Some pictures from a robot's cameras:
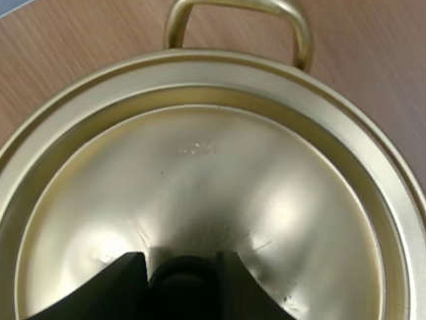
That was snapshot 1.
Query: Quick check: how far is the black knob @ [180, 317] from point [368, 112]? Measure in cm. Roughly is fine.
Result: 15 cm
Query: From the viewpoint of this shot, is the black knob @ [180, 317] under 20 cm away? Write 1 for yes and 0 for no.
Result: 1
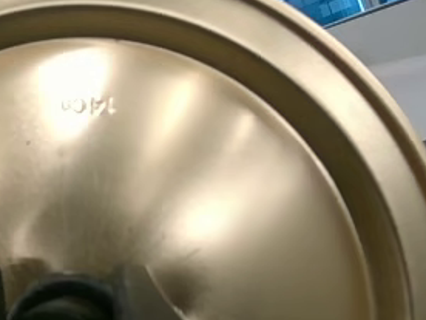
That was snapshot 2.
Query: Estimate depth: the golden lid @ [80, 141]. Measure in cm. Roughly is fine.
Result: 14 cm
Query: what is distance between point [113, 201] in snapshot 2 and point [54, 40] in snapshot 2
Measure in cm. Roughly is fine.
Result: 4 cm
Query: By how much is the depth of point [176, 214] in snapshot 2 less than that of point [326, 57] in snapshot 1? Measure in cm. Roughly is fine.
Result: 7 cm
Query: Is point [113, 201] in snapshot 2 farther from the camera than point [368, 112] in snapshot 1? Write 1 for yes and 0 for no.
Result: 0
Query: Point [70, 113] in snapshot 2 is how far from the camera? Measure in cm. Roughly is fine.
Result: 14 cm
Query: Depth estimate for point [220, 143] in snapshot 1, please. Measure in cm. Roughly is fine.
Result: 14 cm
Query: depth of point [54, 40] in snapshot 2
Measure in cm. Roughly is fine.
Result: 14 cm
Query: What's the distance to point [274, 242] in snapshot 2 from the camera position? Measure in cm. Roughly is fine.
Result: 14 cm
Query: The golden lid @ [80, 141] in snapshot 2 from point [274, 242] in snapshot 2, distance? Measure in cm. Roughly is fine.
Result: 5 cm
